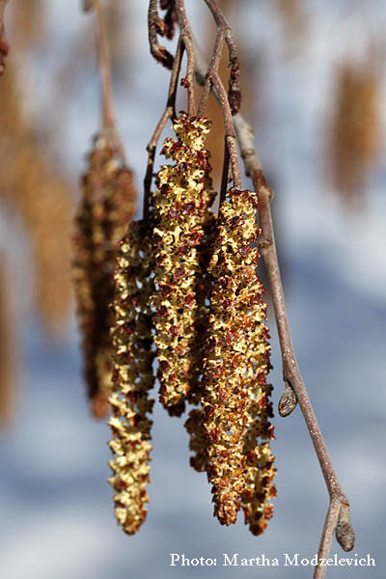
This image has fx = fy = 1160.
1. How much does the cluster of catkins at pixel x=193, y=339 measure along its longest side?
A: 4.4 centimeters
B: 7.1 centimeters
B: 7.1 centimeters
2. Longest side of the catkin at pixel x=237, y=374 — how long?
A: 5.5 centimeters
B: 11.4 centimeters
A: 5.5 centimeters
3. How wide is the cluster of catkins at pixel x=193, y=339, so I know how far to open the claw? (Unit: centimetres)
2.7 centimeters.
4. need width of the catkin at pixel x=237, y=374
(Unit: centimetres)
1.0 centimeters.
